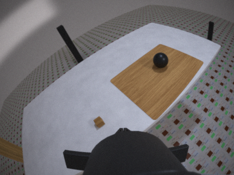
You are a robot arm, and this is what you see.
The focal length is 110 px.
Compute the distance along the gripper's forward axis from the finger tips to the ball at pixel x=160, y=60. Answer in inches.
Along where the gripper points, the separation between its tips and the ball at pixel x=160, y=60 is 10.8 in.

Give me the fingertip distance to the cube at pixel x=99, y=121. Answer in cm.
The cube at pixel x=99, y=121 sits 24.0 cm from the gripper's fingertips.

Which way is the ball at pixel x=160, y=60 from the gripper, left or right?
For alignment with the ball at pixel x=160, y=60, the direction of travel is right.

